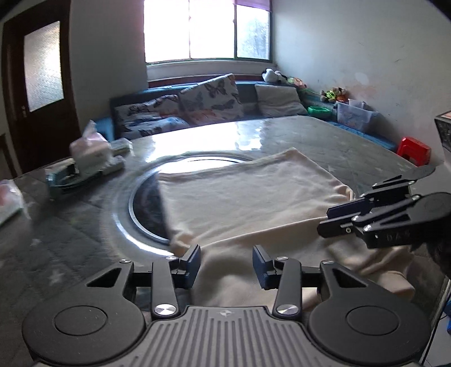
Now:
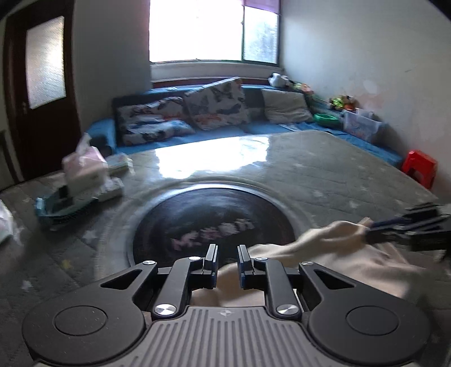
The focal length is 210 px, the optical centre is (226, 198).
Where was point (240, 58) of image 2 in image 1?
[233, 56]
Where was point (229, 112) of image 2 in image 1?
[223, 108]
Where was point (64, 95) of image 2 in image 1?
[62, 97]
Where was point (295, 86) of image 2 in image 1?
[288, 80]
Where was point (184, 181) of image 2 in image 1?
[179, 156]
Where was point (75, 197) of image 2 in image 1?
[82, 171]
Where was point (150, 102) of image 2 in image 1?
[147, 101]
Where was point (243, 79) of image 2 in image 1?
[236, 75]
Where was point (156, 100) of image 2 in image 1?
[153, 98]
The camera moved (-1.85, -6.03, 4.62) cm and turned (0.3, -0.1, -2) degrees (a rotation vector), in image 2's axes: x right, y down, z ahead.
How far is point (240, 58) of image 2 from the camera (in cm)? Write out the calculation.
In image 1: (233, 56)
Lens distortion: too large to triangulate
Depth ~ 259.3 cm
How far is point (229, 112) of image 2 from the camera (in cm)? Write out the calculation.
In image 1: (223, 108)
Lens distortion: too large to triangulate
Depth ~ 191.8 cm
